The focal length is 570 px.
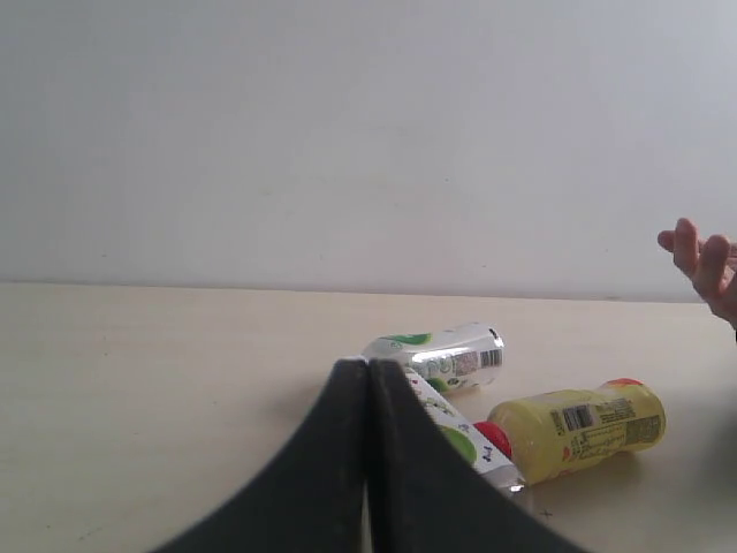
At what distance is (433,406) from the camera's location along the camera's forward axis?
42.0 cm

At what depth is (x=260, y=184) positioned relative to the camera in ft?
2.255

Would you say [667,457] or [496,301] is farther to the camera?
[496,301]

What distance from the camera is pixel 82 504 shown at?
0.372m

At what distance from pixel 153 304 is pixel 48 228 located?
0.462ft

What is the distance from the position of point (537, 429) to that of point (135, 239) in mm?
486

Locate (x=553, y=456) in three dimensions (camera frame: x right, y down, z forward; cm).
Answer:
(14.4, 15.9, 44.1)

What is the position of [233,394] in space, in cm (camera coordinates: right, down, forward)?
(-11.9, 12.9, 50.9)

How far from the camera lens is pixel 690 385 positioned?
0.666 m

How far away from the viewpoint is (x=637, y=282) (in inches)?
37.18

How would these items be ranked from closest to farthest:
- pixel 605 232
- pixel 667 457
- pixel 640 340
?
1. pixel 667 457
2. pixel 640 340
3. pixel 605 232

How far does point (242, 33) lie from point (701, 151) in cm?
69.3

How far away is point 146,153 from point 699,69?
0.747m

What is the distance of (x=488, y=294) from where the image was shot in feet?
2.821

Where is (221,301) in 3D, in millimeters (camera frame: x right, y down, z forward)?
(-174, 61, 683)

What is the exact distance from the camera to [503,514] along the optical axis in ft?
0.218

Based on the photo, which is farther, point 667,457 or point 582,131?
point 582,131

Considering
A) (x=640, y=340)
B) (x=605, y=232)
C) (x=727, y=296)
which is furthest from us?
(x=605, y=232)

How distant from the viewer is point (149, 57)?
1.960 feet

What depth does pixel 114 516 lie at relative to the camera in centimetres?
36.7

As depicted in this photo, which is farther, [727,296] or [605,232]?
[605,232]

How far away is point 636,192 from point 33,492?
83.2 centimetres

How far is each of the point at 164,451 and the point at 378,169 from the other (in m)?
0.425
